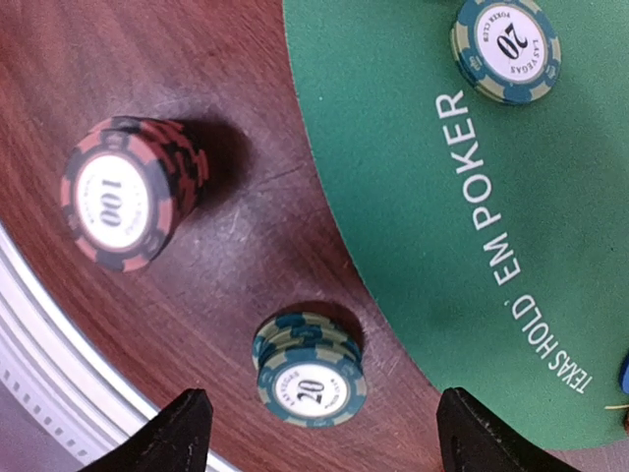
| deeper object, point (491, 171) vs point (233, 365) | point (233, 365) |
| more distant of point (168, 174) / point (509, 194) | point (509, 194) |
| point (226, 453)/point (566, 272) farther from lens | point (226, 453) |
| estimated depth of point (373, 109) | 98 millimetres |
